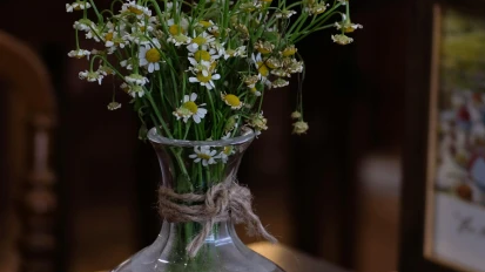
Q: distance between the bouquet of daisies near <217, 27> and the vase neck near <197, 182>?
7.2 centimeters
What is the depth value of the twine bow near <211, 211>?
100.6 centimeters
Width across the twine bow near <211, 211>, please.
4.6 centimeters
